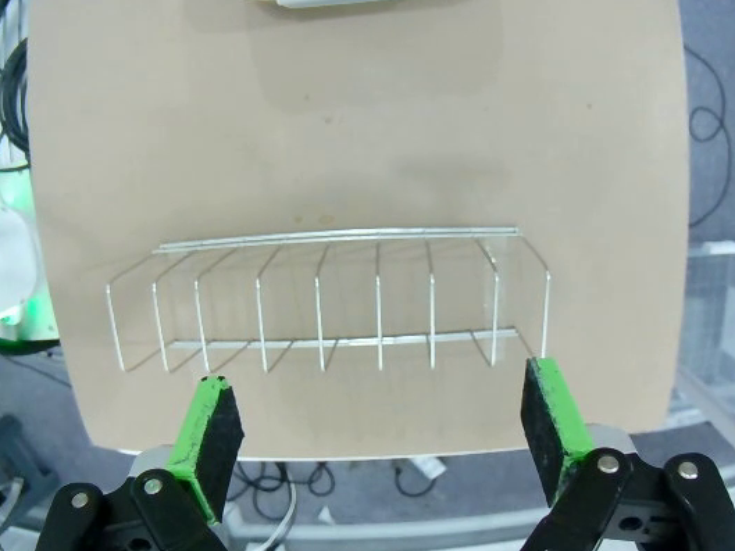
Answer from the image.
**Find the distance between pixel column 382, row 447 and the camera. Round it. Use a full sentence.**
In this image, the depth of pixel column 382, row 447 is roughly 18 in.

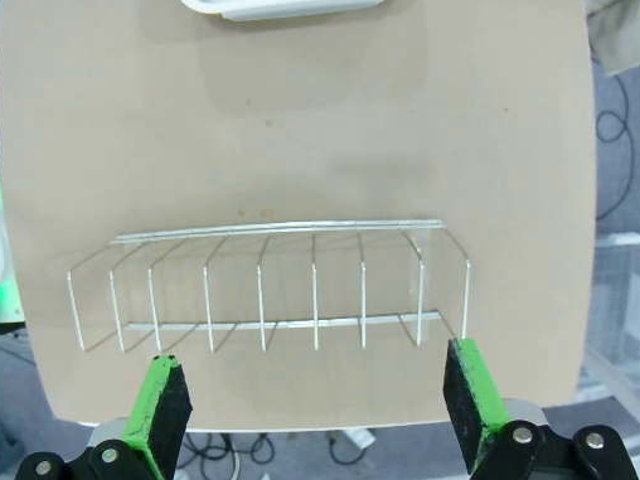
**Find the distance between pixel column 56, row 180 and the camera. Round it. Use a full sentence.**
In this image, the depth of pixel column 56, row 180 is roughly 16 in.

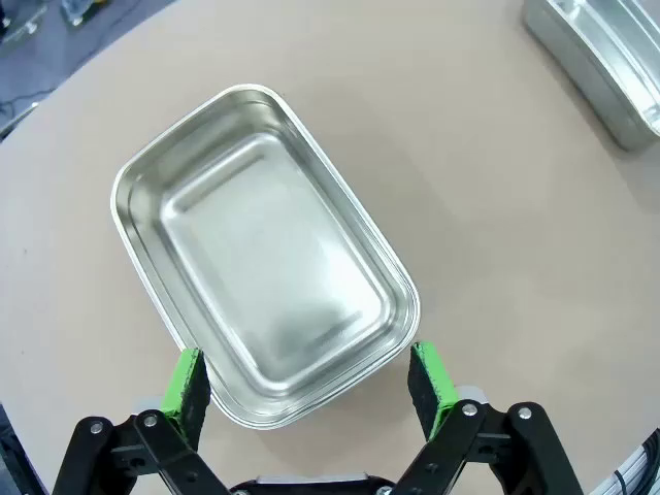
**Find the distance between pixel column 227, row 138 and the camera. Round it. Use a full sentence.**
In this image, the depth of pixel column 227, row 138 is roughly 10 in.

